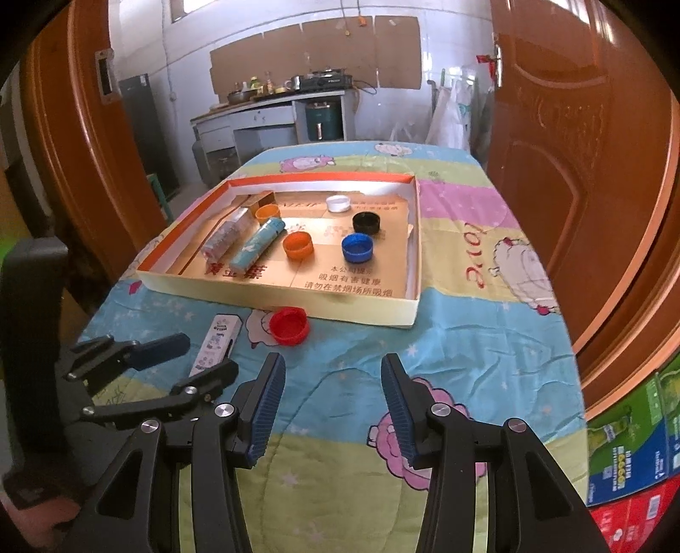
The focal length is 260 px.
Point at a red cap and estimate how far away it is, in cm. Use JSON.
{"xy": [289, 325], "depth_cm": 20.5}
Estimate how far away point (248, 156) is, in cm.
181.6
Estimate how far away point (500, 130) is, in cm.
70.3
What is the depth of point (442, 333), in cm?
18.8
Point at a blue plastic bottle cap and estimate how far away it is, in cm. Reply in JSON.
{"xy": [357, 246], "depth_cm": 25.6}
